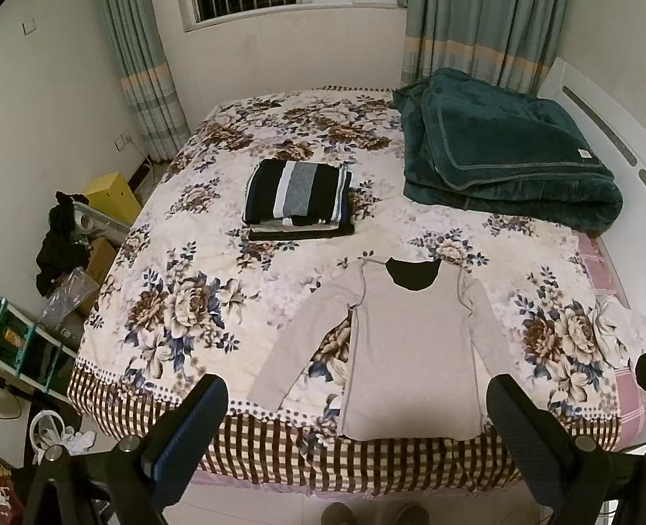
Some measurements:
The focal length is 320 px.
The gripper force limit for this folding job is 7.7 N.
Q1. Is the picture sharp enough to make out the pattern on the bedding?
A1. Yes, the pattern on the bedding is clear enough to make out.

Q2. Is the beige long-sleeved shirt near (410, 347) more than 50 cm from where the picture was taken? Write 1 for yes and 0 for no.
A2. 1

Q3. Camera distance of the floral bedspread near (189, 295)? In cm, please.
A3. 87.0 cm.

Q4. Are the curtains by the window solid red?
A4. No, the curtains are a grayish blue-green with lighter and tan bands.

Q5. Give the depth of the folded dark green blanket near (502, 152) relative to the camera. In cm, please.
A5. 84.6 cm.

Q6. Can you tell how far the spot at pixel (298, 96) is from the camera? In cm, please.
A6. 156.8 cm.

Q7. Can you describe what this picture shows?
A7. A bed with a floral cover holds a spread-out light long-sleeved top, a small stack of folded striped and dark clothes, and a folded dark green blanket, with two dark robot arms reaching in from the bottom.

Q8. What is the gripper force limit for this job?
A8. 7.7 N

